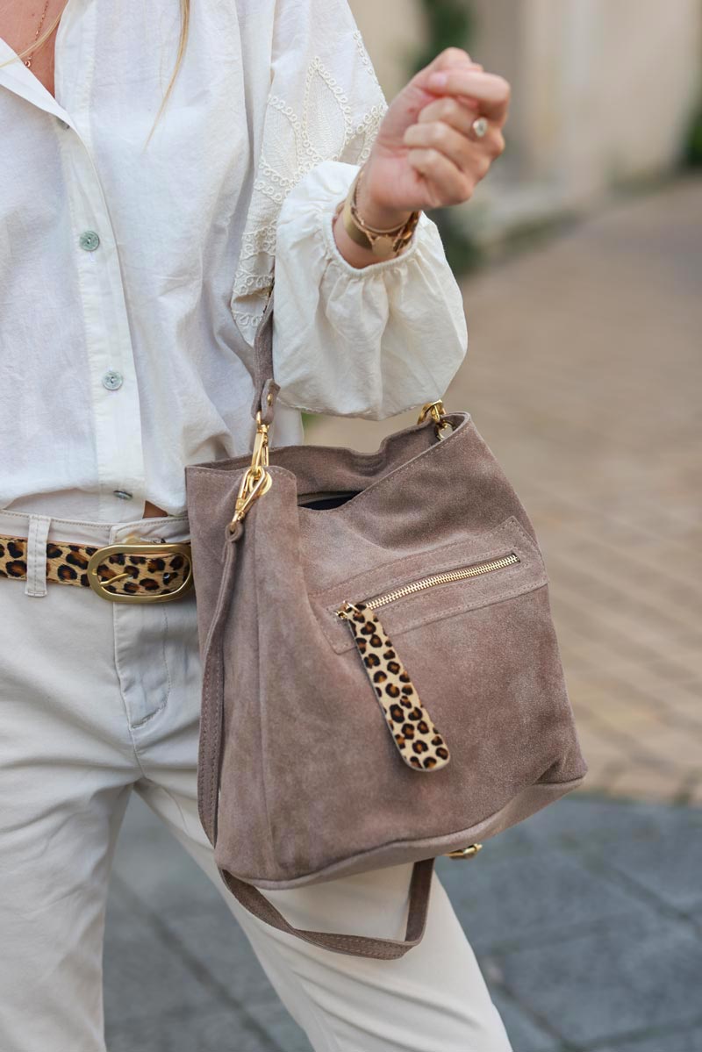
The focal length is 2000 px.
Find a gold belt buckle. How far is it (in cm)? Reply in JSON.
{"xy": [138, 551], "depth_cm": 153.5}
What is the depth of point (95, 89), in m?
1.522
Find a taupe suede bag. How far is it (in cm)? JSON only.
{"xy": [370, 659], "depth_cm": 142.2}
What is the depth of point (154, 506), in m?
1.559
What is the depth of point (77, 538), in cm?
154.1
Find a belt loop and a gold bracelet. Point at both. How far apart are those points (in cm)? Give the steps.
Belt loop: pixel (37, 555), depth ≈ 153.2 cm
Gold bracelet: pixel (370, 232), depth ≈ 145.5 cm
Difference in the image plane ≈ 34.8 cm
Depth difference = 153.2 - 145.5 = 7.7 cm
Total distance = sqrt(difference in the image plane^2 + depth difference^2) = sqrt(34.8^2 + 7.7^2) = 35.6 cm
